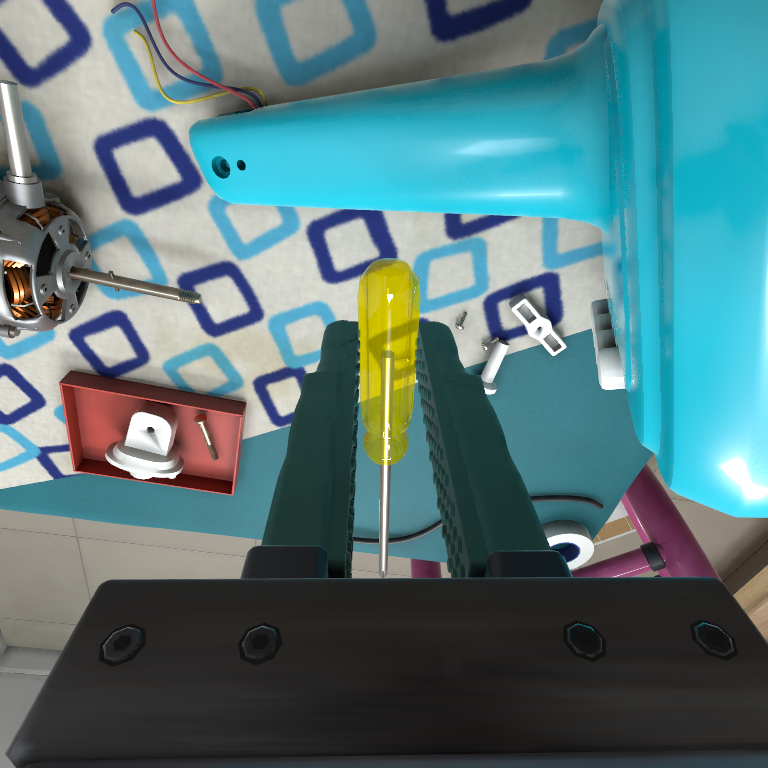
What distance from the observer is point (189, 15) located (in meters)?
0.26

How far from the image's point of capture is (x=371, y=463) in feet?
1.50

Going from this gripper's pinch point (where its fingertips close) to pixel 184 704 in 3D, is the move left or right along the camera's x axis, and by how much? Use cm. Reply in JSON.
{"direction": "left", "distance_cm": 2.1}

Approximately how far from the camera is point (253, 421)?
422 mm

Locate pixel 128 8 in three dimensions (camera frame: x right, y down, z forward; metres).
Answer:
(-0.136, -0.200, 0.256)

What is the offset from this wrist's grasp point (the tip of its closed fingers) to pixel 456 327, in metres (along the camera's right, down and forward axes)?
(0.054, -0.029, 0.198)

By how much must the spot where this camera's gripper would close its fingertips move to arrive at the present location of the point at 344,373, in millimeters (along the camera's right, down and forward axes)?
(-12, 11, -37)

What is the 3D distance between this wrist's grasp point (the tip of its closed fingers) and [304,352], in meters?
0.22

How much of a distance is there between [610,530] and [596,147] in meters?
1.42

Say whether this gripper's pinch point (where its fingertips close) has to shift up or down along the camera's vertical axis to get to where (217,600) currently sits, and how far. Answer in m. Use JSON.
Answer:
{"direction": "down", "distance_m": 0.040}

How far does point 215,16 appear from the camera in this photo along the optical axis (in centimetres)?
25.9

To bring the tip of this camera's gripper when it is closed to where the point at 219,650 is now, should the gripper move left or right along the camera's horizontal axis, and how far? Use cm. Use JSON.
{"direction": "left", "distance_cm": 1.9}

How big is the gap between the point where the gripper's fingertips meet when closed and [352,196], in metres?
0.12

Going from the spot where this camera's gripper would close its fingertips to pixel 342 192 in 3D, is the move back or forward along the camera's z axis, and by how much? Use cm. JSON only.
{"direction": "forward", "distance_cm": 8.1}

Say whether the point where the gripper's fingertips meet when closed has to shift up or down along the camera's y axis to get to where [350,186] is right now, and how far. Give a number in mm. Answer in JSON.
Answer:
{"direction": "up", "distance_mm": 86}

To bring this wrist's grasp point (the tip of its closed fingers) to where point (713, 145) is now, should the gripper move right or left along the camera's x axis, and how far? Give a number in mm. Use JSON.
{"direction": "right", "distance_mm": 97}

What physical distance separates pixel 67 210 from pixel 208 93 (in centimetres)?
11.1

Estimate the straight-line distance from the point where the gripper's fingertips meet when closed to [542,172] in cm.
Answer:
11.4

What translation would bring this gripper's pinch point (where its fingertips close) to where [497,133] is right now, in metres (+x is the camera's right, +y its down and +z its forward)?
(0.048, -0.095, 0.042)

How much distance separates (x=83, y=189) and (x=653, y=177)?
12.73 inches
